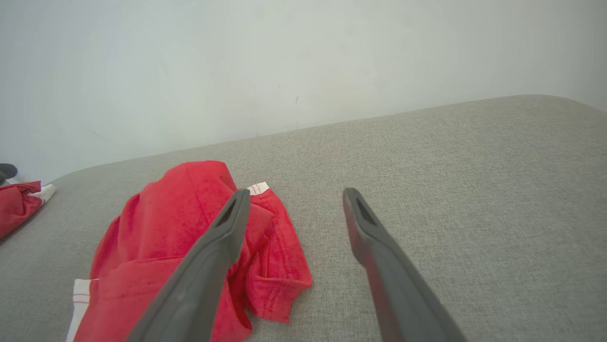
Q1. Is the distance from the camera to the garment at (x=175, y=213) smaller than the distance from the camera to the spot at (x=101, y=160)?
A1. Yes

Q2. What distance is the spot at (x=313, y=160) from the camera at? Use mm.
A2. 292 mm

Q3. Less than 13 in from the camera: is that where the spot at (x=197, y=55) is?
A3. No

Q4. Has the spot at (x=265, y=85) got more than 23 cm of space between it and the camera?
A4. Yes

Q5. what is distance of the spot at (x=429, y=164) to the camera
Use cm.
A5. 24.3 cm

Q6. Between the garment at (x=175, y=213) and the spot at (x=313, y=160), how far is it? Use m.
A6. 0.172 m

